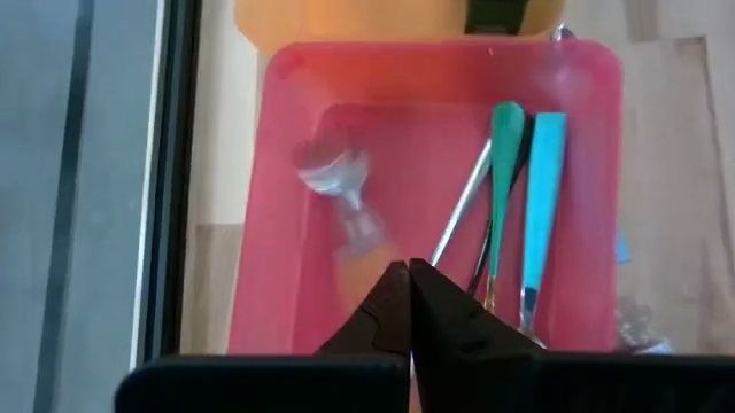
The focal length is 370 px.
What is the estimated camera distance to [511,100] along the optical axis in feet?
0.78

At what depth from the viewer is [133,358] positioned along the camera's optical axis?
275mm

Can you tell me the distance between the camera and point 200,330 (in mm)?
272

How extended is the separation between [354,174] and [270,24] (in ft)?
0.36

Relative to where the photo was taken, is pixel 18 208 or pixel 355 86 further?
pixel 18 208

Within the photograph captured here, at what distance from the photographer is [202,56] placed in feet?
1.00

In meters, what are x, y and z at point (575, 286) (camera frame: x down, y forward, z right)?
(0.044, 0.212, 0.118)

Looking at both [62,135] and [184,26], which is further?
[62,135]

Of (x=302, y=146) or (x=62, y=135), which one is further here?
(x=62, y=135)

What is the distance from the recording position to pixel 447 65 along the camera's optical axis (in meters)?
0.22

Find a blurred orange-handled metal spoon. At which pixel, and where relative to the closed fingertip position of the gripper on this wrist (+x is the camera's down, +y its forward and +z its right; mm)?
[346, 219], offset (-12, 155, -27)

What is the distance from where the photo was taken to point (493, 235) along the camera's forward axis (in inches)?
9.44

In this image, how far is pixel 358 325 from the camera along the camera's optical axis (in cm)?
6.7

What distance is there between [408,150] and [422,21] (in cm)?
9.8

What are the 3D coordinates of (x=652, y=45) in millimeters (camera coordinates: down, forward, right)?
(-108, 240, 184)

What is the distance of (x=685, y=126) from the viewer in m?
0.23

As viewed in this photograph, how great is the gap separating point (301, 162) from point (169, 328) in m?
0.15

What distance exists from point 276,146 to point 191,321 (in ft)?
0.48
